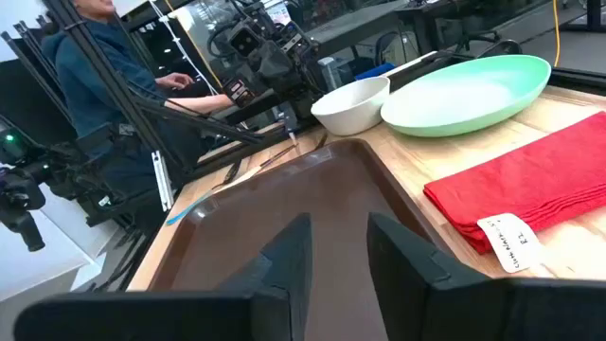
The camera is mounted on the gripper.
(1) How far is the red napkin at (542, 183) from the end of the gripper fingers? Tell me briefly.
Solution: roughly 29.1 centimeters
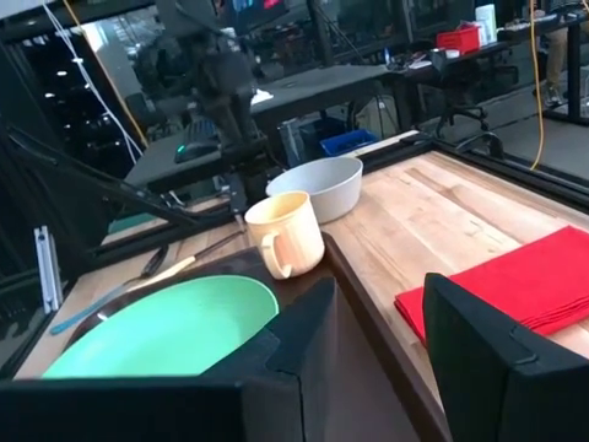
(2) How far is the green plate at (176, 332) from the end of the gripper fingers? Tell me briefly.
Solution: roughly 43.3 centimeters
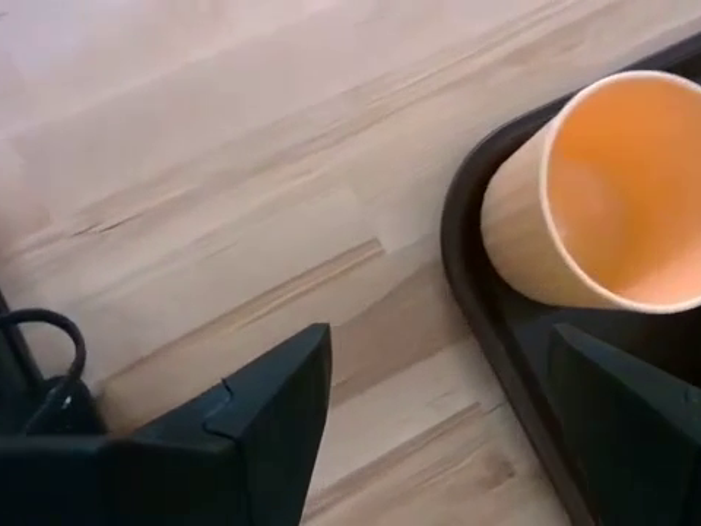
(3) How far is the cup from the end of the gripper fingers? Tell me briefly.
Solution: roughly 16.7 centimeters
